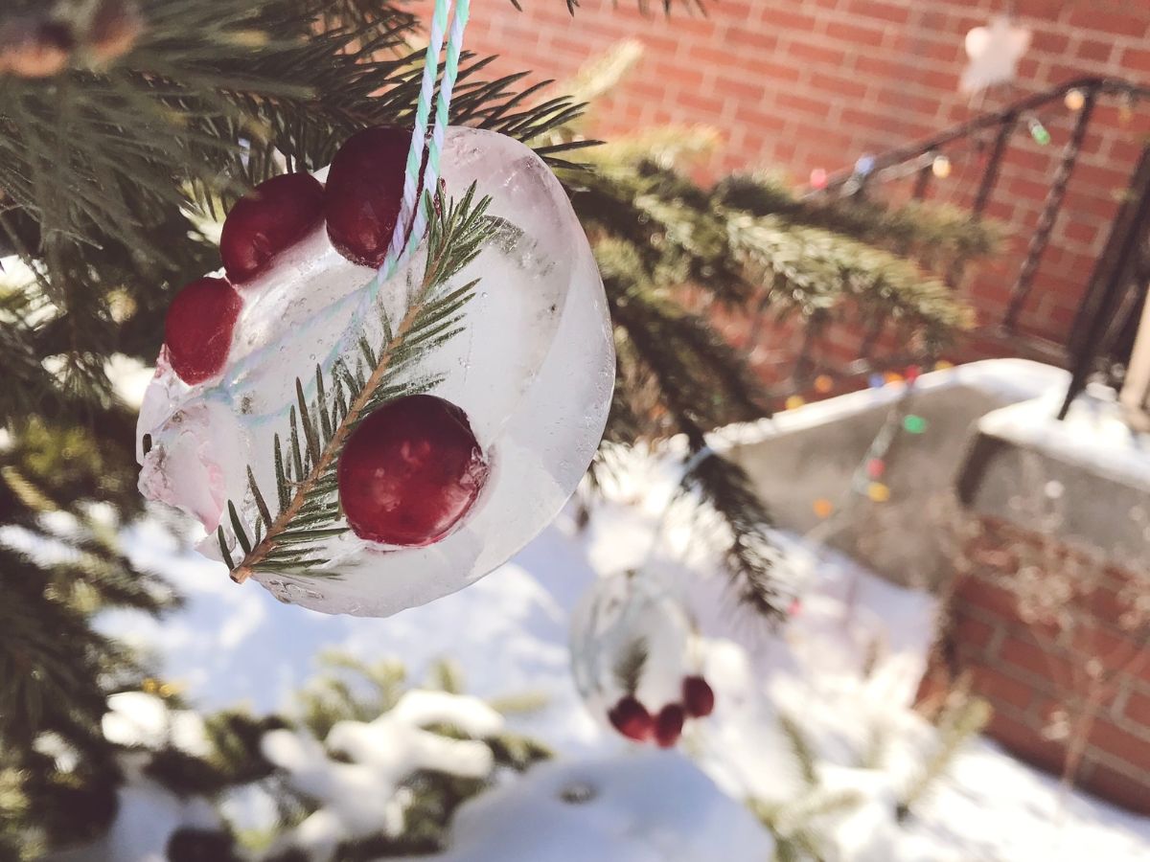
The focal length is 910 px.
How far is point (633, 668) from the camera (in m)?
0.317
